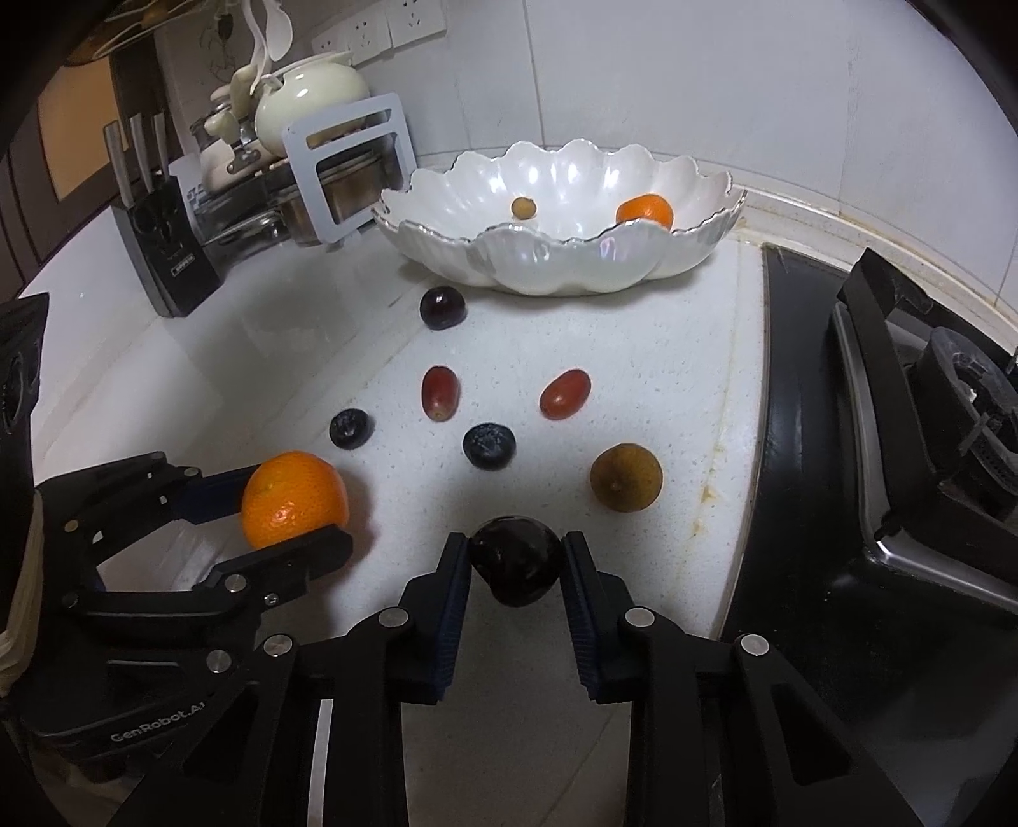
Give your best guess for how wide the dark round fruit is. -> 2.6 cm
what is distance between the dark round fruit at (x=515, y=562) and the dish rack at (x=343, y=185) -> 47.6 cm
So which is further, the dark round fruit or the dish rack? -> The dish rack
